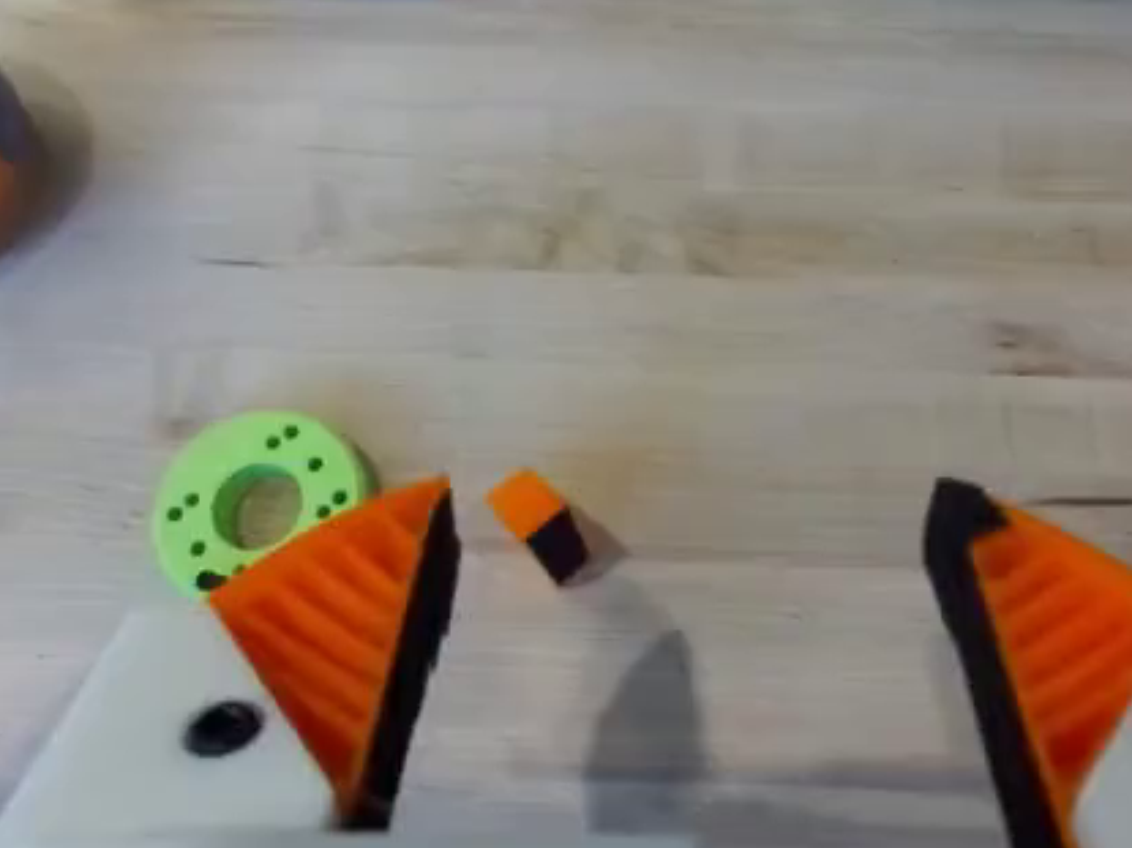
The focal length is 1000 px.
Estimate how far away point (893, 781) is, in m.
0.393
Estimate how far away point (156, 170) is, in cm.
49.1
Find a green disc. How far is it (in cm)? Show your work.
Position in the image: (252, 448)
Edges: (152, 541), (336, 434)
Span in the image = √((336 − 152)² + (541 − 434)²) = 213 px
Actual span ≈ 8.6 cm
Depth = focal length × actual span / span in the image = 1000 × 8.6 / 213 = 40.4 cm
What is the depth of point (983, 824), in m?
0.387
